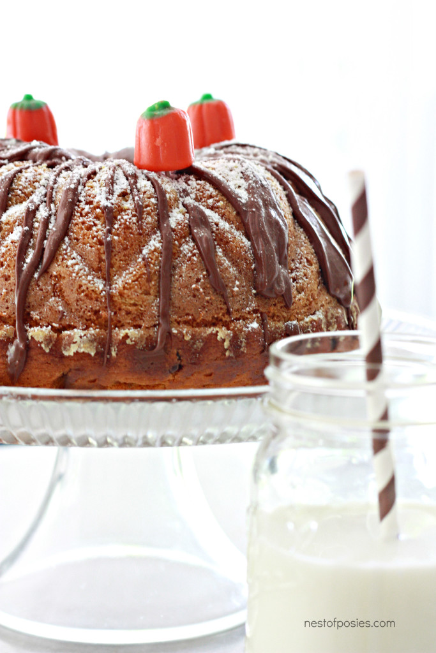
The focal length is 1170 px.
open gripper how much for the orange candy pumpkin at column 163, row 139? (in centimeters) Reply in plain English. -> That'd be about 2.5 cm.
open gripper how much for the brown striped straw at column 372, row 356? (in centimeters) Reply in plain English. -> That'd be about 0.6 cm.
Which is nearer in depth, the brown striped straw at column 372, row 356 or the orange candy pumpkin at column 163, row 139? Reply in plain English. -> The brown striped straw is nearer the lens.
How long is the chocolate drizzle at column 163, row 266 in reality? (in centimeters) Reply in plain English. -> That's around 7.6 cm.
